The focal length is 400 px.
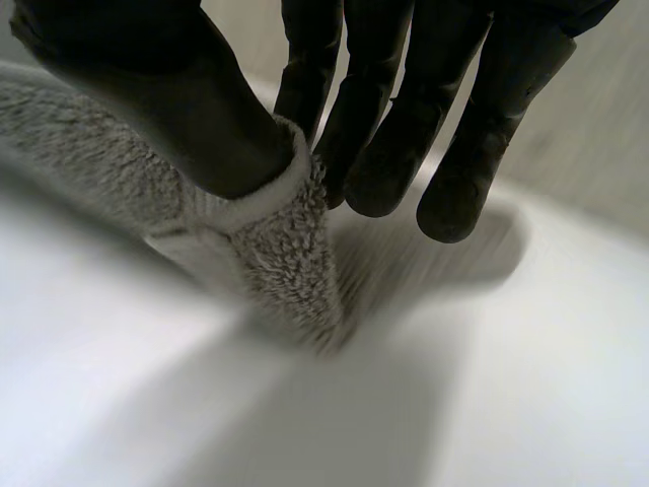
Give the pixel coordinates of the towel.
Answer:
(274,255)

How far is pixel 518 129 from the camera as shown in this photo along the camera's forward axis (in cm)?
56.2

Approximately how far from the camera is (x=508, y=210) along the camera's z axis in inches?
19.06

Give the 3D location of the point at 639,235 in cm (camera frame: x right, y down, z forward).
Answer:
(41.9, -0.6, 52.0)

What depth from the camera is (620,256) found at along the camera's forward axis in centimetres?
45.0

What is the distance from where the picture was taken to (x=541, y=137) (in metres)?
0.550

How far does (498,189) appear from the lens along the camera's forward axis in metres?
0.574

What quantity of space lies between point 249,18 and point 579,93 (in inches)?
22.48

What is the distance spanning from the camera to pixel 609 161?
516mm

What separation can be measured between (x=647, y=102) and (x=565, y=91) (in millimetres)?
90

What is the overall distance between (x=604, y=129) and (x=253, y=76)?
593mm

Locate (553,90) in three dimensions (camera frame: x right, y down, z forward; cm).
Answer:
(31.0, -20.0, 52.9)

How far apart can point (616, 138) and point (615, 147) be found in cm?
1.1

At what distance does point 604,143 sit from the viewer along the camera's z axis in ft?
1.688

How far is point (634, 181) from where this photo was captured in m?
0.509
